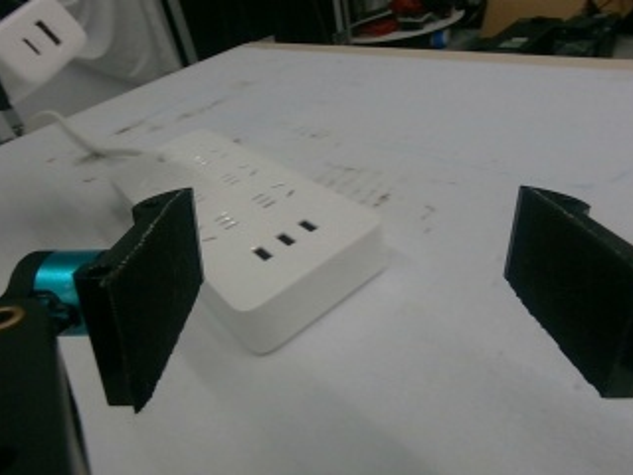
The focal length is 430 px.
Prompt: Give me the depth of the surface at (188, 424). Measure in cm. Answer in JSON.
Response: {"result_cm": 18}

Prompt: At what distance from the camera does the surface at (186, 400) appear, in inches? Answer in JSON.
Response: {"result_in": 7}

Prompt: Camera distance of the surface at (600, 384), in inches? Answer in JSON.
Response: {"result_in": 3}

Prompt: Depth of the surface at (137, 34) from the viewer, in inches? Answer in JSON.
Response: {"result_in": 71}

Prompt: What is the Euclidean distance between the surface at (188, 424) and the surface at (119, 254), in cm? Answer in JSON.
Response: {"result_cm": 12}

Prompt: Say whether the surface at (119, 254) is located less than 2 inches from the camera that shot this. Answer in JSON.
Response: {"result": false}

